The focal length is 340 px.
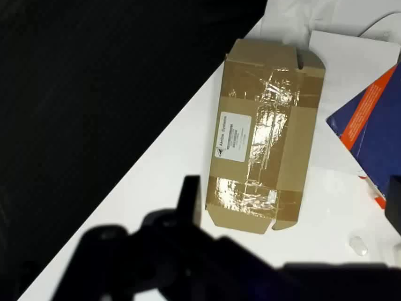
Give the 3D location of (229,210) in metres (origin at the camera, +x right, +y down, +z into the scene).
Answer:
(0.048, 0.099, 0.560)

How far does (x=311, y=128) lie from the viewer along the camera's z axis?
0.509 metres

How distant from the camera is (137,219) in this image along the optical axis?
0.658 meters

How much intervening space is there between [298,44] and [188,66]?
2.517ft

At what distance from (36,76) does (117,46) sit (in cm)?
33.8

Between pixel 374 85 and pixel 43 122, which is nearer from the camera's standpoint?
pixel 374 85

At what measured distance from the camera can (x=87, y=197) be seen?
57.07 inches

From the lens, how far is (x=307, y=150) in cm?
51.7

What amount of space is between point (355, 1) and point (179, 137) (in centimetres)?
36.0

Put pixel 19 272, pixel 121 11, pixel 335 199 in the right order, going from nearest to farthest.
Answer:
pixel 335 199, pixel 121 11, pixel 19 272

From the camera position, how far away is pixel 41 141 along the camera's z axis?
4.638 ft

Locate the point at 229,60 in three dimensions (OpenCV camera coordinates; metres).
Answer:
(0.044, -0.133, 0.505)

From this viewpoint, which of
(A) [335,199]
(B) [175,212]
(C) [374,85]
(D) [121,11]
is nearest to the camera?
(B) [175,212]

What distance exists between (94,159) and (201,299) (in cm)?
137.5

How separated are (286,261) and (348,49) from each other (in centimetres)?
40.0

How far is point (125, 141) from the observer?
1373 mm

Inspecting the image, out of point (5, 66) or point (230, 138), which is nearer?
point (230, 138)

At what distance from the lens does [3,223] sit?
151.8 centimetres

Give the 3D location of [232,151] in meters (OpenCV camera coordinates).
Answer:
(0.050, 0.001, 0.533)

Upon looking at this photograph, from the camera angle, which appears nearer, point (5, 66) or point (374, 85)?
point (374, 85)

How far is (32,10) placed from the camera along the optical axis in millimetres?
1291

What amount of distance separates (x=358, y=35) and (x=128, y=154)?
102.9cm

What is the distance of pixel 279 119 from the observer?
510 millimetres
